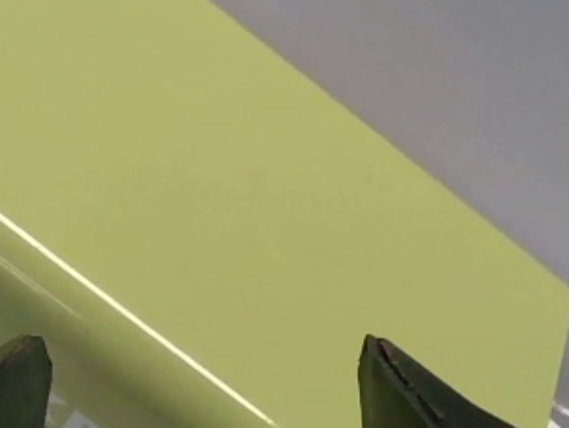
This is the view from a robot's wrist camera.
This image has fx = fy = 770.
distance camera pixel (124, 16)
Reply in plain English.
Estimated at 25.5cm.

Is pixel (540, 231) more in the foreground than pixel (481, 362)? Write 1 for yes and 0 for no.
0

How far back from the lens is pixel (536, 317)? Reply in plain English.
That's 27.3cm.

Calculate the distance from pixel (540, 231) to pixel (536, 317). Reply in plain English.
roughly 25.3cm

